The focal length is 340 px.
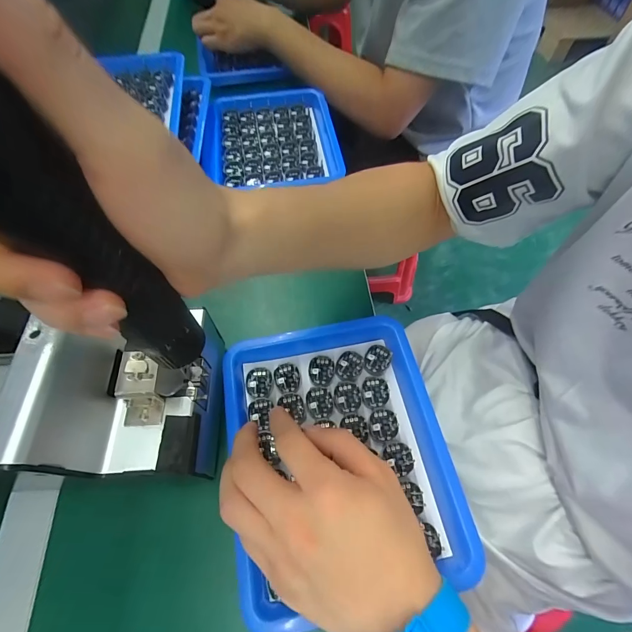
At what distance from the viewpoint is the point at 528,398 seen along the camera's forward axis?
0.344 metres

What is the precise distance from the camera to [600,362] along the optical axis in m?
0.257

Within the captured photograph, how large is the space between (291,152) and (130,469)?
429 mm

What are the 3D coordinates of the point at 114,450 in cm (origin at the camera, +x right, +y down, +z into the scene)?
(-13.2, 8.8, 22.1)

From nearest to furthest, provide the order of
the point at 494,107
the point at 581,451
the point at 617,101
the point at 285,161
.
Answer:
1. the point at 617,101
2. the point at 581,451
3. the point at 285,161
4. the point at 494,107

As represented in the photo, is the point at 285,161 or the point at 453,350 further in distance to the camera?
the point at 285,161

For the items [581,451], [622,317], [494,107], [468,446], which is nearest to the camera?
[622,317]

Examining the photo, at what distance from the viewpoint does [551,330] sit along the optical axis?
0.952ft

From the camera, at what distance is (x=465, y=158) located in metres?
0.259

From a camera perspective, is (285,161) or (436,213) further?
(285,161)

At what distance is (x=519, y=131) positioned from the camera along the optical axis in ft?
0.749

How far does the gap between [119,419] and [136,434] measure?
0.054 ft

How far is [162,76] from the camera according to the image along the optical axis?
467 millimetres

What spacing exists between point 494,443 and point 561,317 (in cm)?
14.3

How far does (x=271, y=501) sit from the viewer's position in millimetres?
189

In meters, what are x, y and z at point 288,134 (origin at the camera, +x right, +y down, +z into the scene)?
(-0.041, -0.270, 0.502)

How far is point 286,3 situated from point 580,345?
0.951 meters

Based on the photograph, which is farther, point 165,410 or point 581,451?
point 581,451

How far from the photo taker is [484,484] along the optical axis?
13.55 inches

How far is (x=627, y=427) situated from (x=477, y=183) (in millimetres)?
205

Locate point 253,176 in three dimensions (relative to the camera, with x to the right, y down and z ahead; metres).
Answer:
(-0.084, -0.190, 0.457)

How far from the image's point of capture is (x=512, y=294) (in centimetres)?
123.4

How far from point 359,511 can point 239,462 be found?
0.254 ft
